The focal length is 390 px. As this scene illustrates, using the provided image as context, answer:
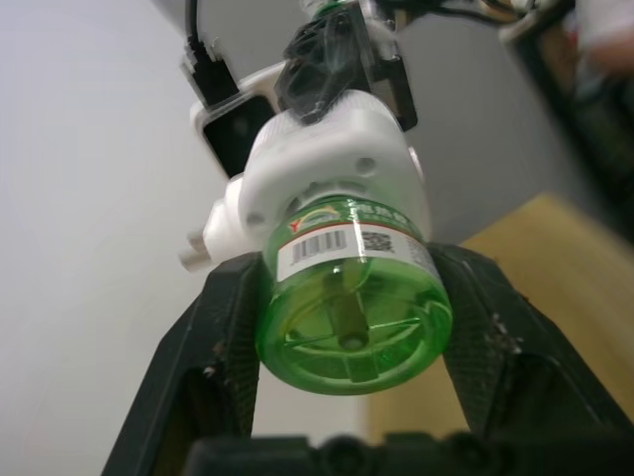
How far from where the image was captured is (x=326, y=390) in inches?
3.62

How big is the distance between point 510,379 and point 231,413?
0.154ft

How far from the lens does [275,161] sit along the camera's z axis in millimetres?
103

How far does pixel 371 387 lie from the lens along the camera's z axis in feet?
0.300

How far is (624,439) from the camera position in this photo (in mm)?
53

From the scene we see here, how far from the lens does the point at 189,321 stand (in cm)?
7.1

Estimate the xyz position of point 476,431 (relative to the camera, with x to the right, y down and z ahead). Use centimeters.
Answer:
(3.0, 3.7, 7.5)

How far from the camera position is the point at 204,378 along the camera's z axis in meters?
0.063

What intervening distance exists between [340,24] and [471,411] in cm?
12.8

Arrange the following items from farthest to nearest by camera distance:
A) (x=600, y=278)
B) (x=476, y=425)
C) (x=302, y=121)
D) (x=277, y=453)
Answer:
1. (x=600, y=278)
2. (x=302, y=121)
3. (x=476, y=425)
4. (x=277, y=453)

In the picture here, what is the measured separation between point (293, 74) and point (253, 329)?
0.081 metres

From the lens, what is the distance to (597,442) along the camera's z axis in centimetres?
5.3

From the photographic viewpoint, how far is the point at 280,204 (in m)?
0.107

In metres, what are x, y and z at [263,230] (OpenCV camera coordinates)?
(-0.015, -0.002, 0.111)

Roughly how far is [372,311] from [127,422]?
4.7cm

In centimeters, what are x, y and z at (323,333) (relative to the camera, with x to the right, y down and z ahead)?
(0.1, 2.0, 8.1)

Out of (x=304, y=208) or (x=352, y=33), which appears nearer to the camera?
(x=304, y=208)

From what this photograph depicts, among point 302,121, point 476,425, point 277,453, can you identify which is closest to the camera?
point 277,453

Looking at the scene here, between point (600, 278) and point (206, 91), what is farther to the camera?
point (600, 278)

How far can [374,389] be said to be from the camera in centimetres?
9.2

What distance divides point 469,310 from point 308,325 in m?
0.031

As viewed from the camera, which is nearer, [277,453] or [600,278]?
[277,453]
